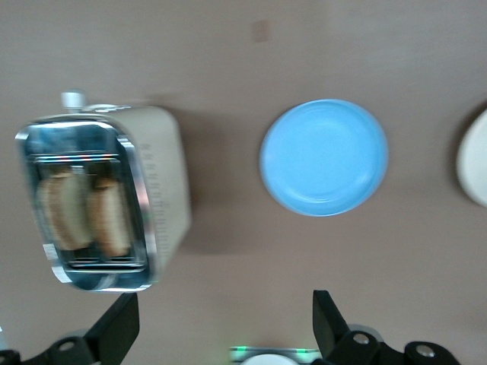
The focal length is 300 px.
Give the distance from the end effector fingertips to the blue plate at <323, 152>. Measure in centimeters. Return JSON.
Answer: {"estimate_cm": 38.1}
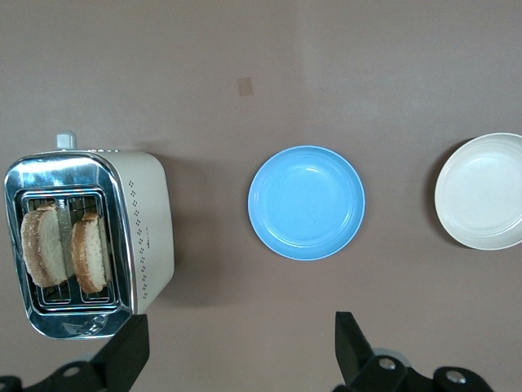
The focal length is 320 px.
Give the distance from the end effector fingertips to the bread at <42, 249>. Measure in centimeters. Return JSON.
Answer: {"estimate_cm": 31.6}
